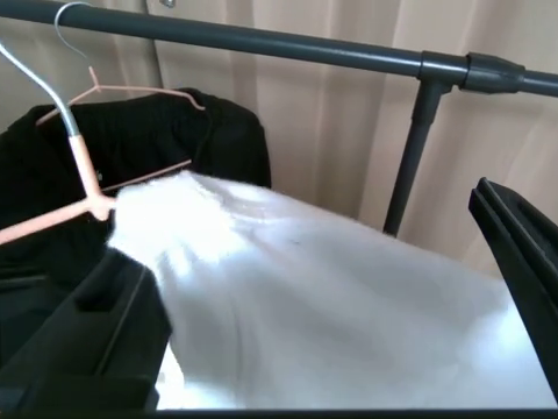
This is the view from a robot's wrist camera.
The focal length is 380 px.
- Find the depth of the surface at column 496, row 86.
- It's 312 mm away.
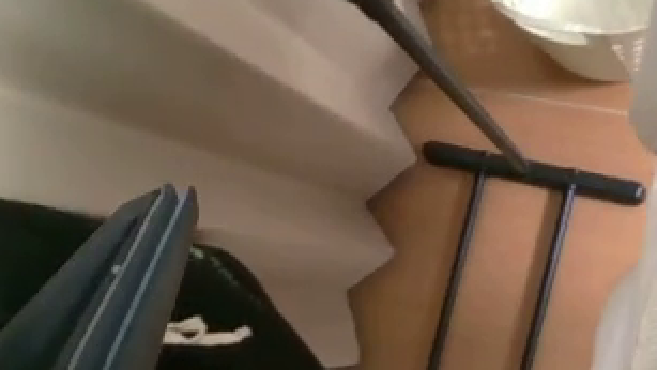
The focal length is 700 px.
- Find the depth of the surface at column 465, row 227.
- It's 1285 mm away.
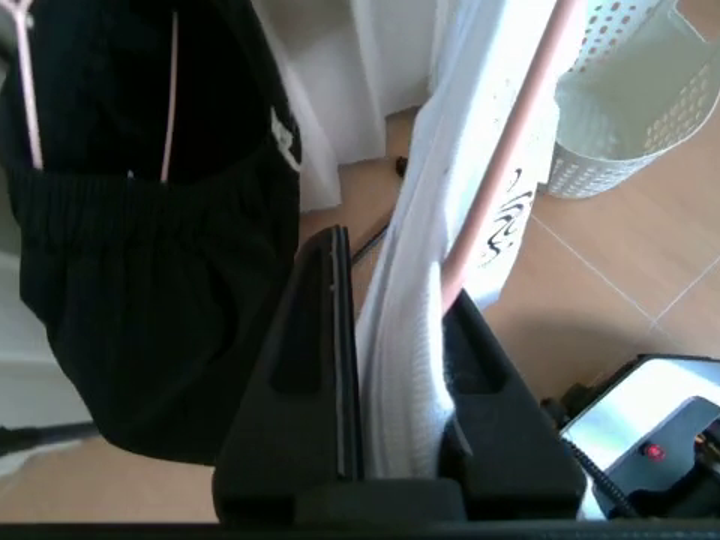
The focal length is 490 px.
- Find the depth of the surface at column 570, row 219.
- It's 1303 mm away.
